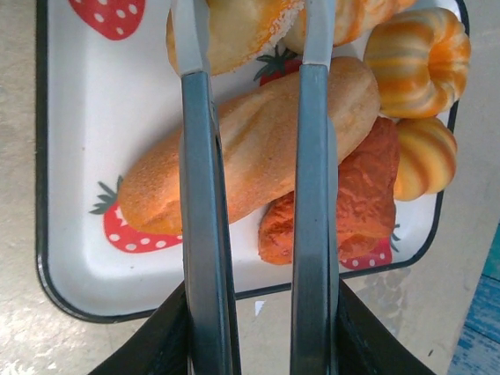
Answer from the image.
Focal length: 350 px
[request] The long loaf near <257, 150> stays put; to reach it, must the bun near <239, 11> move farther from the camera or closer to it?
(a) farther
(b) closer
[reply] (a) farther
[request] In the image, which vertical direction moves the gripper toward the bun near <239, 11>?
(a) up
(b) down
[reply] (a) up
[request] The long loaf near <257, 150> stays where it is. Does the bun near <239, 11> need to move up or down in the image to get there?
(a) up
(b) down
[reply] (b) down
